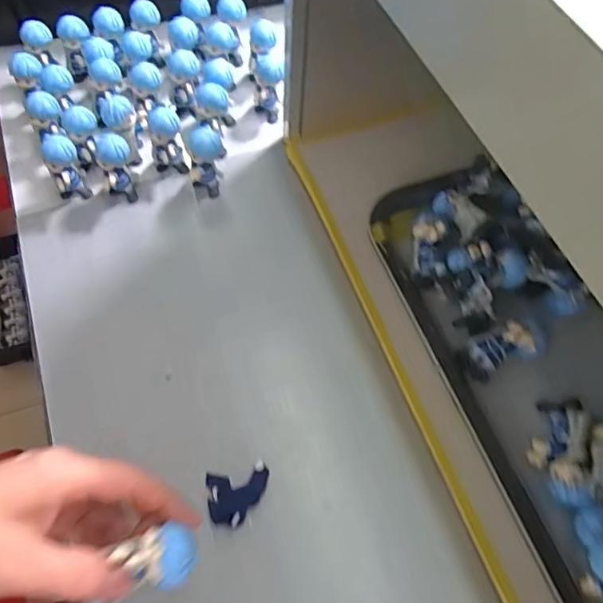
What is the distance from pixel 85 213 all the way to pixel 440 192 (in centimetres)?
30.4

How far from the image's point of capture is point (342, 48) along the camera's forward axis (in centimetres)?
45.4

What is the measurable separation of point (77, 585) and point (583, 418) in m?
0.30

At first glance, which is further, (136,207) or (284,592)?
(136,207)

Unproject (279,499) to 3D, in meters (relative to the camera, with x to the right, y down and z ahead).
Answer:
(-0.017, 0.132, 0.354)

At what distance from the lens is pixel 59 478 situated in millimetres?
230

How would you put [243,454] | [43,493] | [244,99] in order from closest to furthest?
[43,493]
[243,454]
[244,99]

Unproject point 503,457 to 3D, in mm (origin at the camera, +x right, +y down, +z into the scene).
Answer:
(130, 101, 357)

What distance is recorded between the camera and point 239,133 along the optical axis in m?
0.50

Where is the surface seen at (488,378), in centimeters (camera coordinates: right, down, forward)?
(12.3, 5.1, 36.6)

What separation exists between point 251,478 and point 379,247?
0.638 feet

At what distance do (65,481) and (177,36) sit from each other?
0.41m

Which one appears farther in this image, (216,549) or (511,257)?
(511,257)

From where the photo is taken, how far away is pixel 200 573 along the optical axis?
0.33 m

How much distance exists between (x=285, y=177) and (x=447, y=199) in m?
0.14

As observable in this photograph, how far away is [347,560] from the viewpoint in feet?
1.12

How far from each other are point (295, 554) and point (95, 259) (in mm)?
272

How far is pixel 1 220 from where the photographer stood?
1.20 meters

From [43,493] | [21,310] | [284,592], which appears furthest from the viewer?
[21,310]

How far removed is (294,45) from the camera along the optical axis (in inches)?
16.11

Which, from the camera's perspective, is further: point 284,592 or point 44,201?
point 44,201

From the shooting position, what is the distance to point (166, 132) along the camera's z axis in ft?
1.40

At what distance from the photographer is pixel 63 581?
0.22 metres
